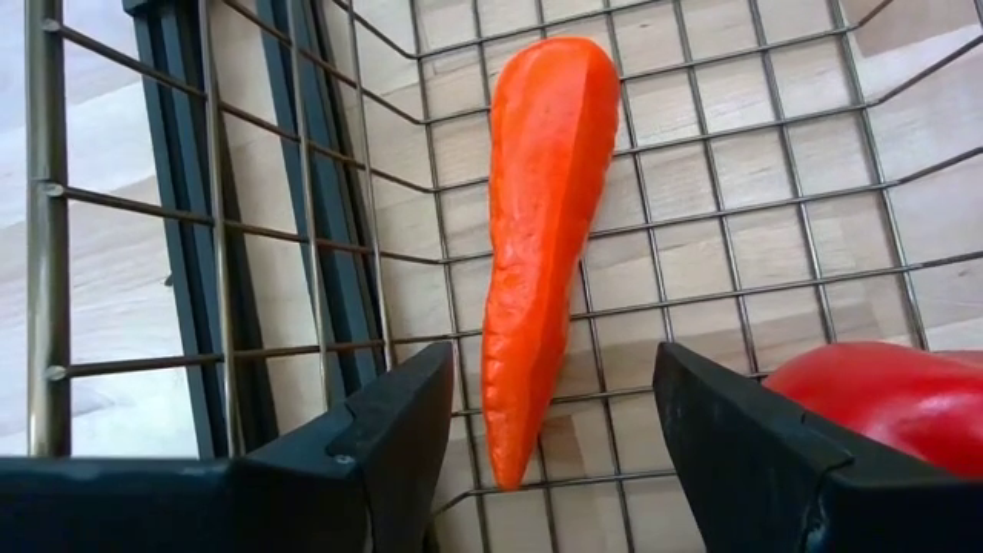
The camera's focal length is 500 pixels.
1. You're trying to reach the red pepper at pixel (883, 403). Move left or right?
right
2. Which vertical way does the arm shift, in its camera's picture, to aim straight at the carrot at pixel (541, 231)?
up
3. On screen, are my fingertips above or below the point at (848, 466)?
above
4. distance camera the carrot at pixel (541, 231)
0.14 m
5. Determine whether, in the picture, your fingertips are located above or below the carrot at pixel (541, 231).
below
